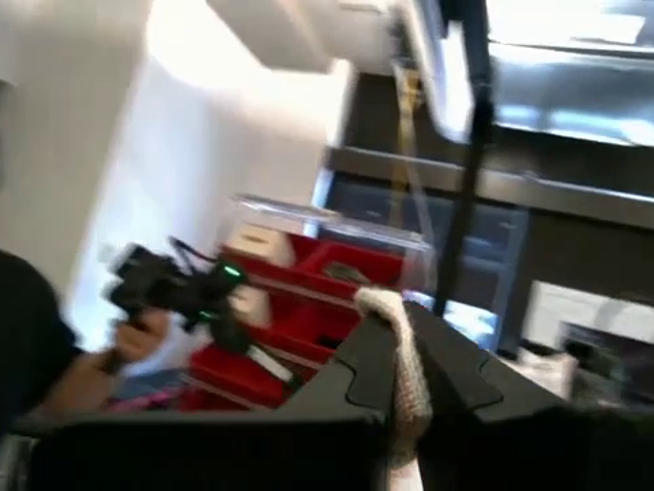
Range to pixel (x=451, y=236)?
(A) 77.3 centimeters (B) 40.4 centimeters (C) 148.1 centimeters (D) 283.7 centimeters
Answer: A
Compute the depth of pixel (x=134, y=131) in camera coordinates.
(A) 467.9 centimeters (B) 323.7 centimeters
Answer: B
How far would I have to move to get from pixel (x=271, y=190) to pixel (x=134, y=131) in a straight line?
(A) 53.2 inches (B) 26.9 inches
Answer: A
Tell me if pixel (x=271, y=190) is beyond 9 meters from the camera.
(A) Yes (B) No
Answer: B
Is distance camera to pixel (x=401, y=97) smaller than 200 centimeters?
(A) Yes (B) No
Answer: B
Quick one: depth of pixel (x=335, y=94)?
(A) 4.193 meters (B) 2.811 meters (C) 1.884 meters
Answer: A
